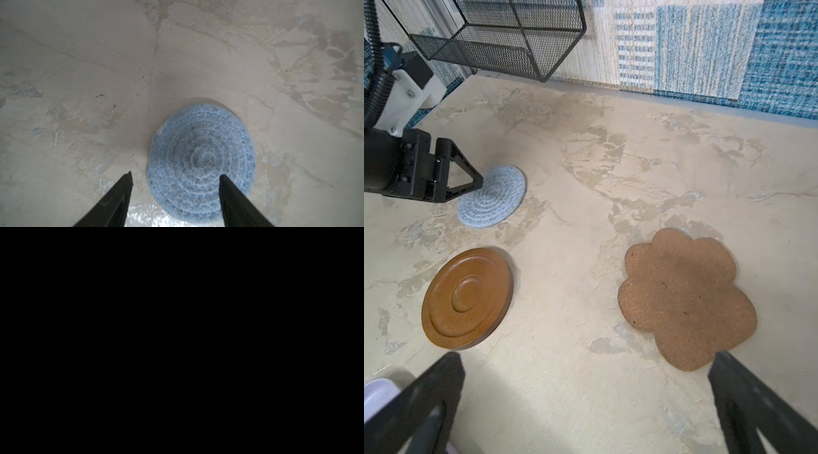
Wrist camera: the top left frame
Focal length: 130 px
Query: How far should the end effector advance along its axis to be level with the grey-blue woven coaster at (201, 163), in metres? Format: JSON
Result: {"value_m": 0.026}
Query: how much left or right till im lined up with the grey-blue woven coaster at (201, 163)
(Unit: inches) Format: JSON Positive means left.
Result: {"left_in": -1.0}
